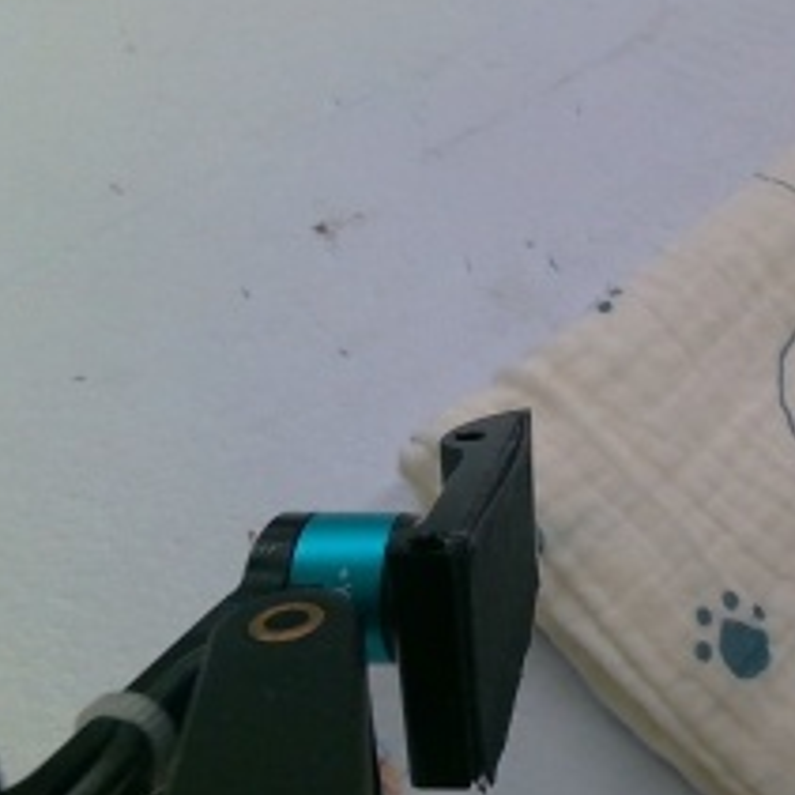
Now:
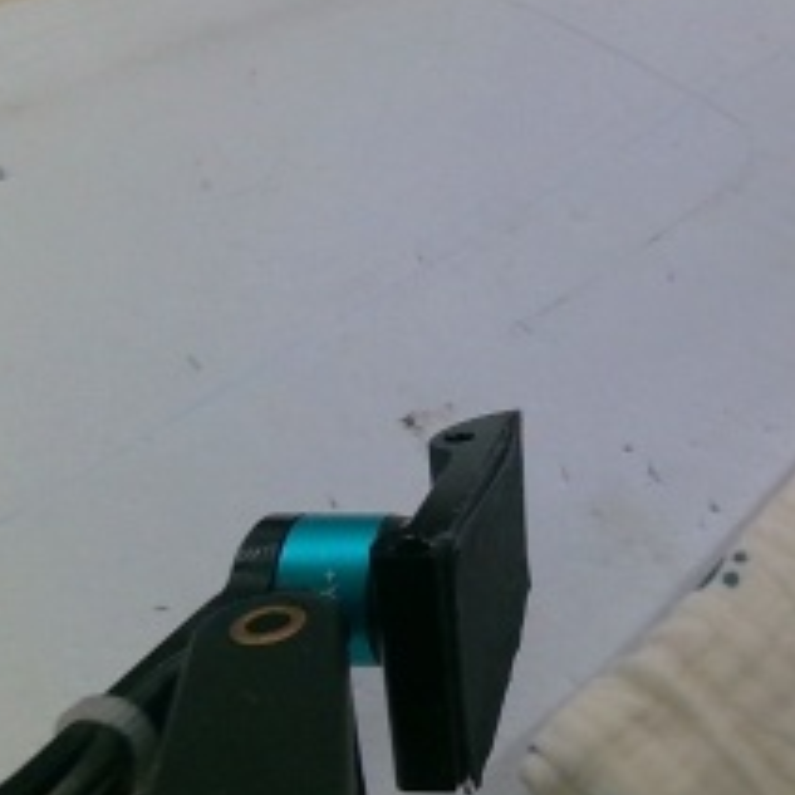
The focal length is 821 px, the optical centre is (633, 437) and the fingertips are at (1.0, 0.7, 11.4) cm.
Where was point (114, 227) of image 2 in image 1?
[42, 84]
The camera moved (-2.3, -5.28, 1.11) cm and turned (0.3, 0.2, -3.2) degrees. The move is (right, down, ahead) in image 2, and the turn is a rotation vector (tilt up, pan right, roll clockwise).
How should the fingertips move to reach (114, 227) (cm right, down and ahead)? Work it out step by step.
Same point in image 1: (42, 84)
Lens distortion: small
Corrected for the turn = (42, 84) rotated by (-0.3, -0.2, 3.2) degrees = (60, 56)
Parallax in y = 56 - 227 = -171 px
Pixels from centre = 56 - 437 = -381 px
Depth = (focal length * move down - pixels from centre * move ahead) / parallax = (821 * (-5.28) - (-381) * 1.11) / (-171) = (-4334.88 - (-422.91)) / (-171) = -3911.97 / (-171) = 22.9 cm
Right of the camera = (x - centre x) * depth / focal length = (114 - 633) * 22.9 / 821 = -14.5 cm
Down from the camera = (y - centre y) * depth / focal length = (227 - 437) * 22.9 / 821 = -5.9 cm
Offset = (right, down, depth) - fingertips = (-14.5, -5.9, 22.9) - (1.0, 0.7, 11.4) = (-15.5, -6.6, 11.5) cm
Between the fingers? no
